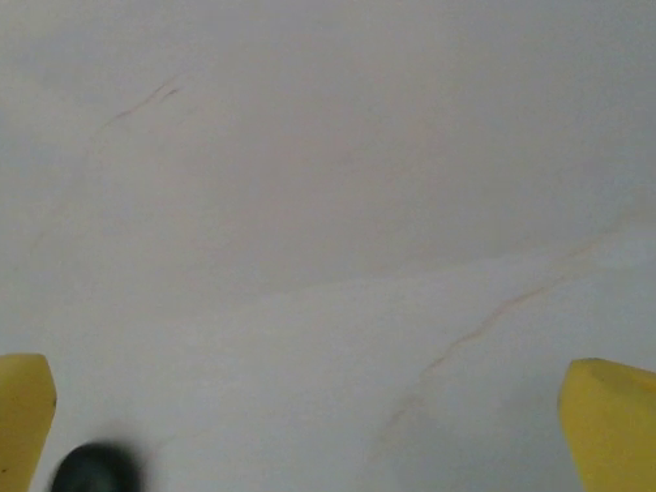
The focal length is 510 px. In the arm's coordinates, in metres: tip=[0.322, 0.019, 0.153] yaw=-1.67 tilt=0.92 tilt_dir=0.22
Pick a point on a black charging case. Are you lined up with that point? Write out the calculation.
Black charging case: at (93, 483)
Going straight down, the gripper lands at: (430, 398)
Gap right in the image ≈ -0.163 m
Gap up in the image ≈ -0.039 m
Image right, in the arm's axes = (cos(yaw), sin(yaw)) = (cos(-1.67), sin(-1.67)) = (-0.099, -0.995)
Image up, in the arm's axes = (-sin(yaw), cos(yaw)) = (0.995, -0.099)
Move = gap right * image right + gap up * image up = -0.163 * (-0.099, -0.995) + (-0.039) * (0.995, -0.099) = (-0.023, 0.166) m
Target = tip + move = (0.322, 0.019) + (-0.023, 0.166) = (0.299, 0.185) m
Length of the move = sqrt((-0.023)^2 + 0.166^2) = 0.168 m
Lined up (within 0.02 m)? 0.168 >= 0.02, so no
